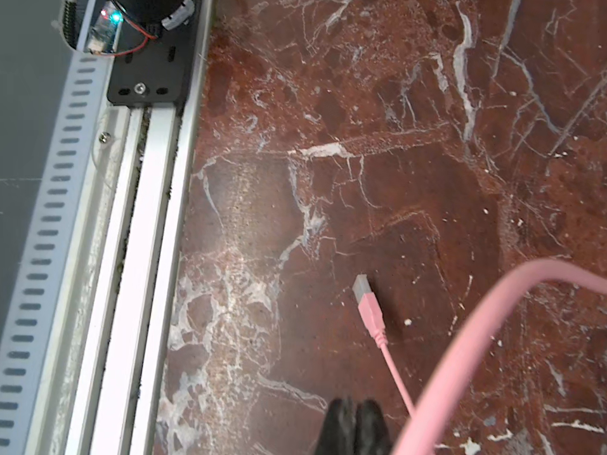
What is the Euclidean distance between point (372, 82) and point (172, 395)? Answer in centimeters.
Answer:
27.5 centimeters
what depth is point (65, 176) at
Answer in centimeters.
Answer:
39.0 centimeters
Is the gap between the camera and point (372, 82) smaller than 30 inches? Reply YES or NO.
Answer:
YES
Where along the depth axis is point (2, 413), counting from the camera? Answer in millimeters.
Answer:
359 millimeters
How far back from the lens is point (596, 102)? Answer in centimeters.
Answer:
31.4 centimeters
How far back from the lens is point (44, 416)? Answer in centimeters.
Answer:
35.2 centimeters
